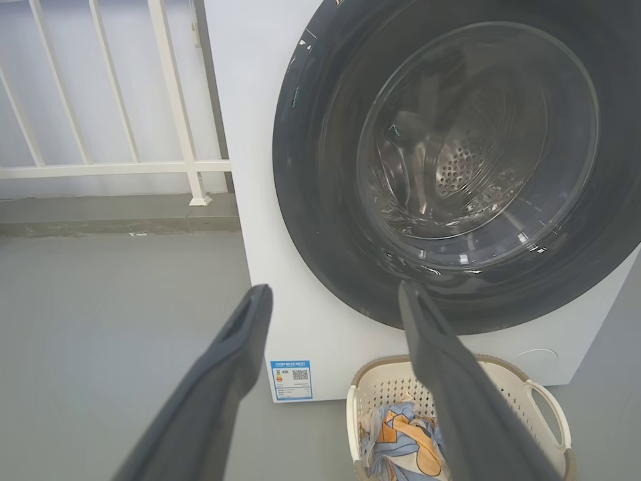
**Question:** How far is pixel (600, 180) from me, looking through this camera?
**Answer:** roughly 14.3 in

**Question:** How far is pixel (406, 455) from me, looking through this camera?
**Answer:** roughly 17.9 in

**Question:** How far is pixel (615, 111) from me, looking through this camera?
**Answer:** roughly 12.7 in

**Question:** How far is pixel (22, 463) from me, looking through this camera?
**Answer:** roughly 21.2 in

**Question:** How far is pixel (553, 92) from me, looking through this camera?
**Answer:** roughly 13.8 in

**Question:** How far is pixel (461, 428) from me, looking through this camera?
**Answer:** roughly 2.6 in

